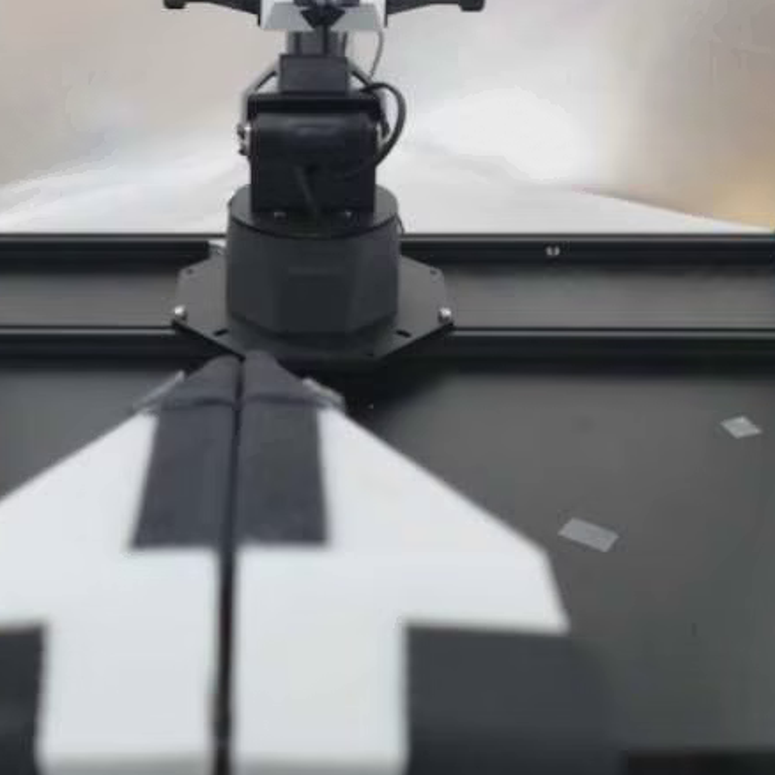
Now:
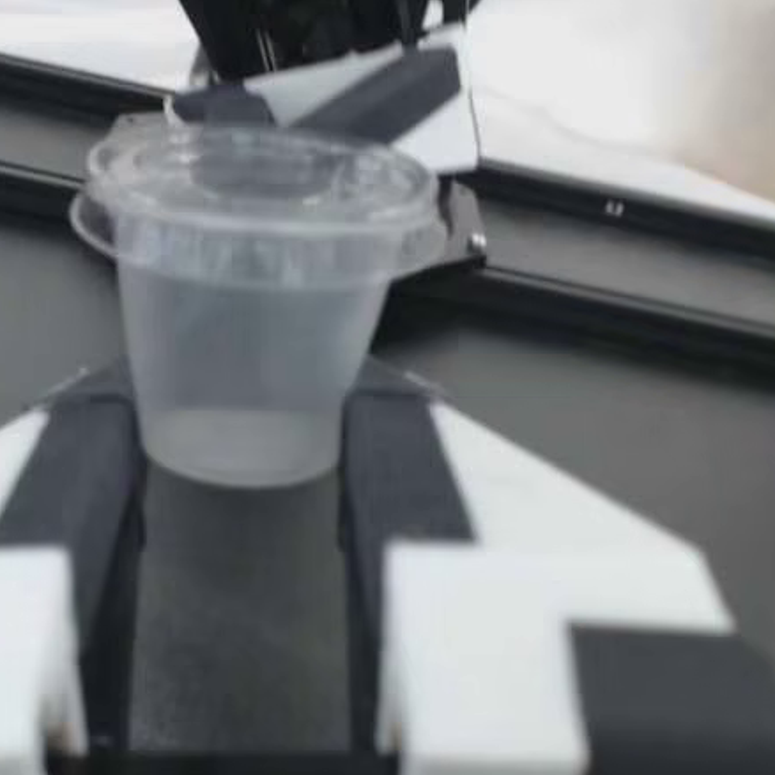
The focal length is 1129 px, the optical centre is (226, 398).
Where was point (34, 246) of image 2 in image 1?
[148, 381]
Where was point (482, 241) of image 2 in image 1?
[448, 312]
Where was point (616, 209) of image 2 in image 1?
[554, 252]
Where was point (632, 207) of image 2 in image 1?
[566, 251]
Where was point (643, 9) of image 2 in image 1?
[556, 85]
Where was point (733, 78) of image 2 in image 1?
[639, 120]
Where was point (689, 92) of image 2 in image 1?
[608, 138]
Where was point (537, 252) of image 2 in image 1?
[495, 304]
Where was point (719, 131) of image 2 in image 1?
[639, 161]
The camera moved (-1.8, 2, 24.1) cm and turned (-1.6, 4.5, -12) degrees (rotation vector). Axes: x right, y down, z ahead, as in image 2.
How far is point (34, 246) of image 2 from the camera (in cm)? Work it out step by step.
Match in image 1: (148, 381)
Lens distortion: small
Corrected for the turn = (148, 381) rotated by (1.6, -4.5, 12) degrees = (67, 324)
Parallax in y = 324 − 246 = 78 px
Pixels from centre = 324 − 398 = -74 px
Depth = (focal length × move down − pixels from centre × move ahead) / parallax = (1129 × 2 − (-74) × 24.1) / 78 = (2258 − (-1783.4)) / 78 = 4041.4 / 78 = 51.8 cm
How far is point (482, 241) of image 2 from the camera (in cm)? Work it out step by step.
Match in image 1: (448, 312)
Lens distortion: small
Corrected for the turn = (448, 312) rotated by (1.6, -4.5, 12) degrees = (374, 320)
Parallax in x = 374 − 482 = -108 px
Pixels from centre = 374 − 226 = 148 px
Depth = (focal length × move right − pixels from centre × move ahead) / parallax = (1129 × (-1.8) − 148 × 24.1) / (-108) = (-2032.2 − 3566.8) / (-108) = -5599 / (-108) = 51.8 cm
